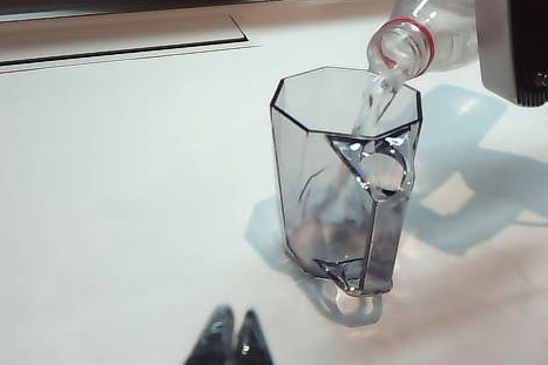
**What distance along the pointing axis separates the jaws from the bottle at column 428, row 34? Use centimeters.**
20.4 cm

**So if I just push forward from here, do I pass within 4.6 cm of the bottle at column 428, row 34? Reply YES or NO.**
NO

